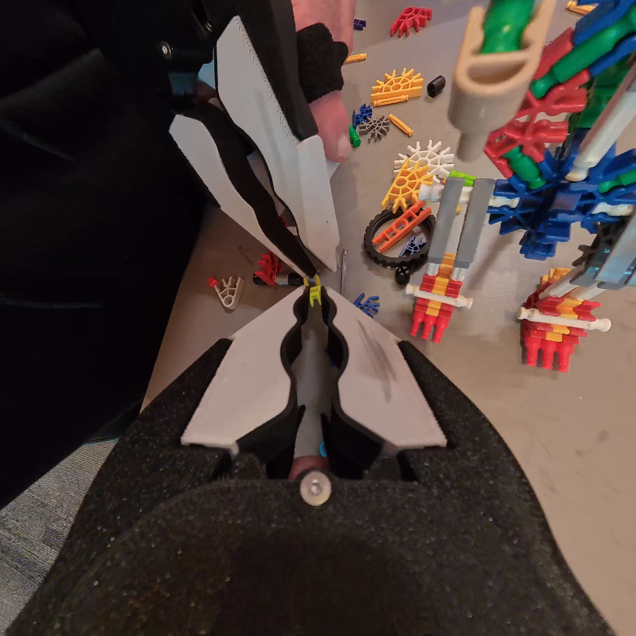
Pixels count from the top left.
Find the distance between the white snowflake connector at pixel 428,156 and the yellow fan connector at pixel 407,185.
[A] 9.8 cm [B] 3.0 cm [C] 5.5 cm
[B] 3.0 cm
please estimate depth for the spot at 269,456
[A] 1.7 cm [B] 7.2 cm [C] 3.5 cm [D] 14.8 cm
[B] 7.2 cm
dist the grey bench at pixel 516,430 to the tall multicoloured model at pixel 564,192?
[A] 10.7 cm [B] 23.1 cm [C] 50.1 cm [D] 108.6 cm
[A] 10.7 cm
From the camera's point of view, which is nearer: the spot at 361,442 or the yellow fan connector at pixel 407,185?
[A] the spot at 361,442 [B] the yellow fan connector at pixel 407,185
[A] the spot at 361,442
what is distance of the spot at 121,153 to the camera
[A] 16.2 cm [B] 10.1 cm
[A] 16.2 cm
